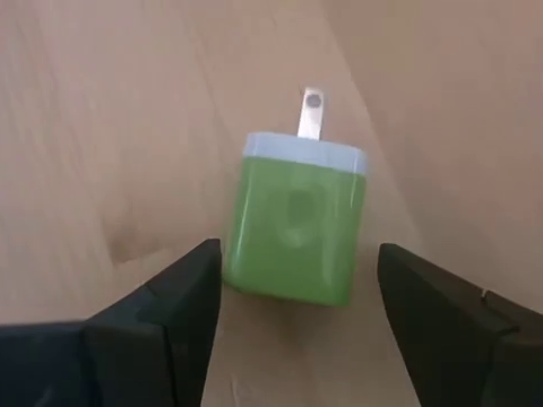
How far left/right must the TCP travel to sit in line with the green plug? Left by 6 mm.
